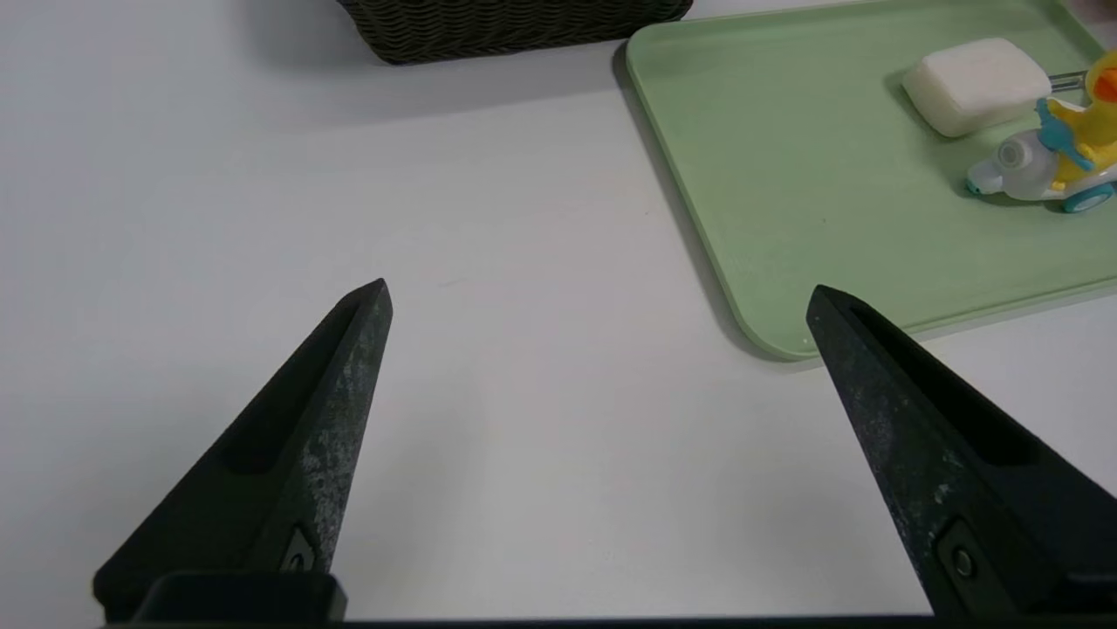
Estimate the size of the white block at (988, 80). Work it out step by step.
Physical span ≈ 9.1 cm
Opposite edges: (914, 104), (1037, 65)
Span in the image = √((1037 - 914)² + (104 - 65)²) = 129 px
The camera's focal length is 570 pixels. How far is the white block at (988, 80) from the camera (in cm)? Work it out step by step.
Distance = focal length × physical span / span in the image = 570 × 9.1 / 129 = 40.2 cm
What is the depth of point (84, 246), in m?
0.313
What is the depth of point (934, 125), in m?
0.393
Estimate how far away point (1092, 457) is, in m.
0.299
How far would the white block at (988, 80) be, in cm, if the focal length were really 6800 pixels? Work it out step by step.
Distance = focal length × physical span / span in the image = 6800 × 9.1 / 129 = 479.7 cm
